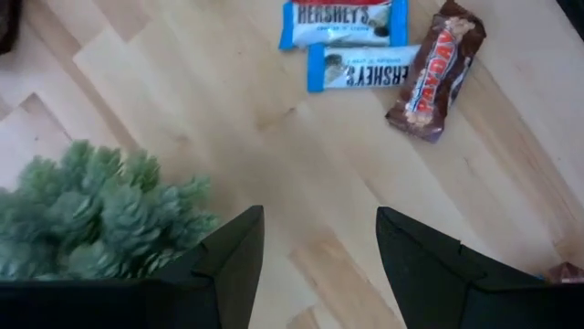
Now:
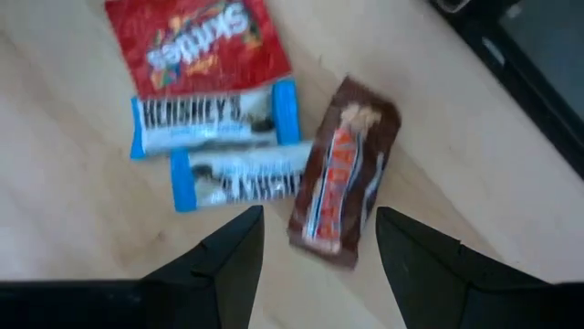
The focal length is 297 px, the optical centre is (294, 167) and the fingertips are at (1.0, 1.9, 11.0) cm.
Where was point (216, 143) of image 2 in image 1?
[345, 41]
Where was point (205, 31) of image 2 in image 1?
out of view
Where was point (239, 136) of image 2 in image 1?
[364, 36]
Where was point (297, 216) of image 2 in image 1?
[399, 101]
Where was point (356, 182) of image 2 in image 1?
[447, 75]
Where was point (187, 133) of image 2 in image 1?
[327, 30]
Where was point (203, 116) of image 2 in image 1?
[342, 17]
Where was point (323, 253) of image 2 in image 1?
[416, 125]
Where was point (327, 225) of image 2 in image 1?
[425, 102]
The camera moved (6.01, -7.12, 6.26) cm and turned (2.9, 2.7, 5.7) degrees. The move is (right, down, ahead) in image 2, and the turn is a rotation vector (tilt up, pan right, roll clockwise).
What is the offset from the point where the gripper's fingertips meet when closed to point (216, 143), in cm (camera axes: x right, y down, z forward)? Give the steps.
In image 1: (345, 41)
Lens distortion: small
Without the rotation = (345, 41) rotated by (-2.9, -2.7, -5.7) degrees = (318, 55)
Shift in x = 318 - 216 = 102 px
Pixels from centre = 318 - 294 = 24 px
Depth = (focal length × move right - pixels from centre × move ahead) / shift = (297 × 6.01 - 24 × 6.26) / 102 = (1784.97 - 150.24) / 102 = 1634.73 / 102 = 16.0 cm
Right of the camera = (x - centre x) × depth / focal length = (216 - 294) × 16.0 / 297 = -4.2 cm
Down from the camera = (y - centre y) × depth / focal length = (143 - 167) × 16.0 / 297 = -1.3 cm
Offset = (right, down, depth) - fingertips = (-4.2, -1.3, 16.0) - (1.0, 1.9, 11.0) = (-5.2, -3.2, 5.0) cm
Between the fingers? no
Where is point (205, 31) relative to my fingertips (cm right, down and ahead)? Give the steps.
In image 1: out of view, so can't triangulate
Depth ≈ 15.6 cm
Right of the camera = (x - centre x) × depth / focal length = (205 - 294) × 15.6 / 297 = -4.7 cm
Down from the camera = (y - centre y) × depth / focal length = (31 - 167) × 15.6 / 297 = -7.1 cm
Offset = (right, down, depth) - fingertips = (-4.7, -7.1, 15.6) - (1.0, 1.9, 11.0) = (-5.7, -9.0, 4.6) cm
Between the fingers? no
